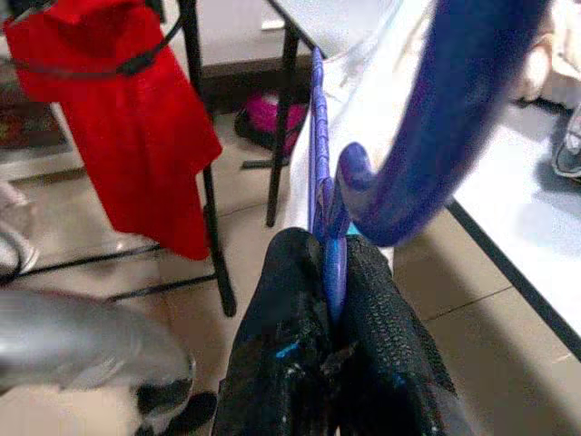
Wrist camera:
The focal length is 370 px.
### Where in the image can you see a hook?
column 436, row 127

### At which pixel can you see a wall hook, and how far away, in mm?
Not in the image

